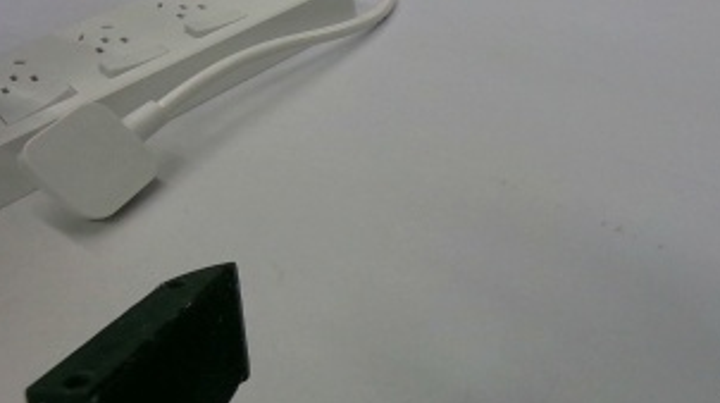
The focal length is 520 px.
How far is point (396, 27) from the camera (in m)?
0.293
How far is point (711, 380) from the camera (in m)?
0.140
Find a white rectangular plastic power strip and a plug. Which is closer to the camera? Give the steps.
White rectangular plastic power strip: at (113, 60), depth: about 23.8 cm
Plug: at (87, 158), depth: about 19.0 cm
Compare the depths: 19.0 < 23.8
Closer to the camera: plug
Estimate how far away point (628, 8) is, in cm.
28.6
